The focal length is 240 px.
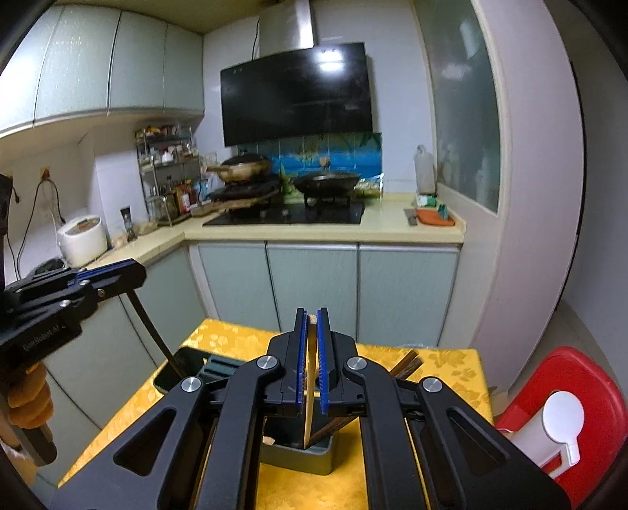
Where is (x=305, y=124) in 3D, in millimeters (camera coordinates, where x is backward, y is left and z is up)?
(-1112, 31, 682)

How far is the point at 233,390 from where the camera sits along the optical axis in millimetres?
63

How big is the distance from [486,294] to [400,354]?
0.34 metres

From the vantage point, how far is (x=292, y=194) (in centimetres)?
142.6

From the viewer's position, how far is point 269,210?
1195 mm

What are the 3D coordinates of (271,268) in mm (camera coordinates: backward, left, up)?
(-991, 166, -43)

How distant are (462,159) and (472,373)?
0.75 meters

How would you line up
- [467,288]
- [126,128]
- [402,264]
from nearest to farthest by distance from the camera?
1. [467,288]
2. [402,264]
3. [126,128]

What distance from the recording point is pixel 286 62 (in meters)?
0.97

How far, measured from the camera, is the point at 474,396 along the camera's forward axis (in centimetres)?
30.0

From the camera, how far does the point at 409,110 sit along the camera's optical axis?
1.05 meters

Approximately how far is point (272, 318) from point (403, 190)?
3.200 ft

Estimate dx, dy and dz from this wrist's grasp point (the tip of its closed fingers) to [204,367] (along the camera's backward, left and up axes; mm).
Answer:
(-111, 125, -91)

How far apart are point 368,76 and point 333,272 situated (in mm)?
973

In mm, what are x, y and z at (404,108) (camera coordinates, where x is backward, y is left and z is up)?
(-1052, -499, 806)

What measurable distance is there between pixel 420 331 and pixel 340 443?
79.3 cm

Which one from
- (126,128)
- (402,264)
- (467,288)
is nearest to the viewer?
(467,288)

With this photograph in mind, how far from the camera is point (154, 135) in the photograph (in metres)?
1.02

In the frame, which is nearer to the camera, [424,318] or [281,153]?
[424,318]

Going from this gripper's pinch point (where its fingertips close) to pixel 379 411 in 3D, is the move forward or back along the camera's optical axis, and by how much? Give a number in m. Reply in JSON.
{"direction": "back", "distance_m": 0.073}

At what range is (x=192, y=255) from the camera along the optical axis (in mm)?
1087

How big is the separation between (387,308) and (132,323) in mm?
1041

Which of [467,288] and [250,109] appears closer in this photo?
[467,288]

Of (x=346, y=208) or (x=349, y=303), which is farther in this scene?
(x=346, y=208)

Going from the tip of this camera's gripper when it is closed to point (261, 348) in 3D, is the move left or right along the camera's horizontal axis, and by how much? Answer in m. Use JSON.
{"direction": "left", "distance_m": 0.108}

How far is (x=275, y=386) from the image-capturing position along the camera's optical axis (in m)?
0.07

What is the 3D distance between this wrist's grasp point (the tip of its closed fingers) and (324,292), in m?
0.85
